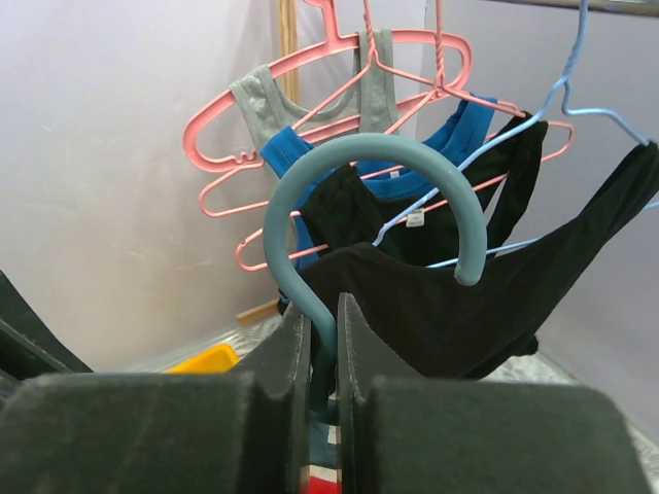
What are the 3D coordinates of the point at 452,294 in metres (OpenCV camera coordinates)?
(0.108, 0.038, 0.357)

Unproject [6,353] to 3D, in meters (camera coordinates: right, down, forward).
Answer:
(-0.117, 0.037, 0.145)

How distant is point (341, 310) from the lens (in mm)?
122

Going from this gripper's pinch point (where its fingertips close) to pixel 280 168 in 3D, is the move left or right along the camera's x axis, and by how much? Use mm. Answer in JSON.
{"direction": "left", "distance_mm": 48}

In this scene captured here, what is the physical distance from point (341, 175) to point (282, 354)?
25.8 cm

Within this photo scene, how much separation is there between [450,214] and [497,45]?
32.7 cm

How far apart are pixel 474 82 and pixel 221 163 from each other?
0.424m

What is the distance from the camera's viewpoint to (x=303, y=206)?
1.104ft

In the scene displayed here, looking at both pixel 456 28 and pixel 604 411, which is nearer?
pixel 604 411

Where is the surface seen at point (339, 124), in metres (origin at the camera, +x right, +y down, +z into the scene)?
(0.012, -0.169, 0.535)

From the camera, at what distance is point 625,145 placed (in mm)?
496

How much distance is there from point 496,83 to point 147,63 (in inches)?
19.54

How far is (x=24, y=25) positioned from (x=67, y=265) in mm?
313

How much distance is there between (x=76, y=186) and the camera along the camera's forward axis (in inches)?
21.30

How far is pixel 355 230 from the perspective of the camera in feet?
1.167

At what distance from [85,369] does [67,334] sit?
59.1 centimetres

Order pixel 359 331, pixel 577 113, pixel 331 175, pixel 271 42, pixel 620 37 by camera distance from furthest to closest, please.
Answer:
pixel 271 42 → pixel 620 37 → pixel 331 175 → pixel 577 113 → pixel 359 331

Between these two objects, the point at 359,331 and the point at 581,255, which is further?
the point at 581,255

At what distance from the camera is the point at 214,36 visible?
0.527 m

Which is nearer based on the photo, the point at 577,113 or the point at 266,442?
the point at 266,442

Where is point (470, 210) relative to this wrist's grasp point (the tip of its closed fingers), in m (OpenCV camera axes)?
(0.035, -0.029, -0.053)

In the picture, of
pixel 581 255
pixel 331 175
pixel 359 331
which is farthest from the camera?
pixel 581 255

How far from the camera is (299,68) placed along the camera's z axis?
0.607 metres

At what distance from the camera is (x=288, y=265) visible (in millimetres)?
116

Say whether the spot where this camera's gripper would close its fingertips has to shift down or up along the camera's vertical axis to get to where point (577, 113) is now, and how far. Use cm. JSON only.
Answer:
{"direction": "up", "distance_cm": 11.4}

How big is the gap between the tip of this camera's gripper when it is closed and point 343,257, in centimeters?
15.0

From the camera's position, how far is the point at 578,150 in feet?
1.797
